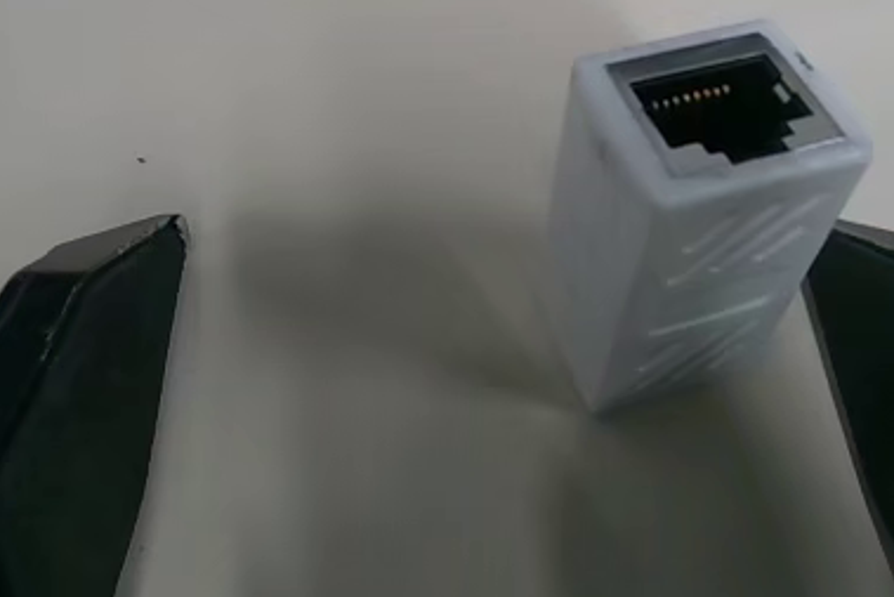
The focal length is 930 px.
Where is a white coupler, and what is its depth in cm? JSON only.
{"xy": [704, 213], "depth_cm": 7.5}
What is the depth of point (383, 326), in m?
0.102
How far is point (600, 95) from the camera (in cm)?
8.1
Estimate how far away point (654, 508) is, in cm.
9.0
